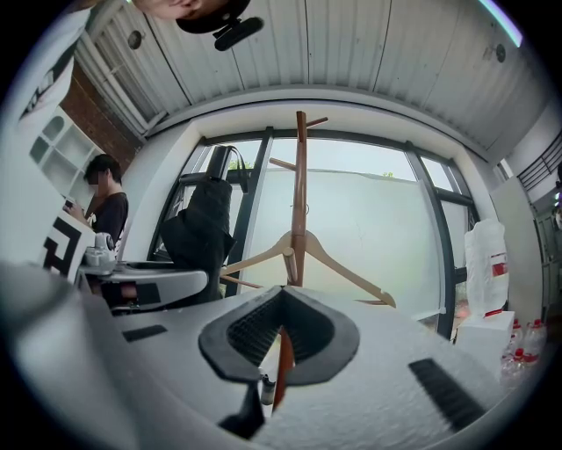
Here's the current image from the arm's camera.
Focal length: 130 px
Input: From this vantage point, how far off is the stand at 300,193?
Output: 0.309 m
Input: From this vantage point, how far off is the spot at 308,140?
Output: 1.342 m
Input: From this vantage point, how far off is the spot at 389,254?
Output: 0.802 m
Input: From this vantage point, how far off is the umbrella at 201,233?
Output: 0.140 m
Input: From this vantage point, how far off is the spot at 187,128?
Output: 1.191 m
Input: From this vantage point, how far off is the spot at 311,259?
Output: 0.861 m
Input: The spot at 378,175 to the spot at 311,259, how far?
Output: 1.008 m
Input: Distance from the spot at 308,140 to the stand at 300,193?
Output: 1.367 m
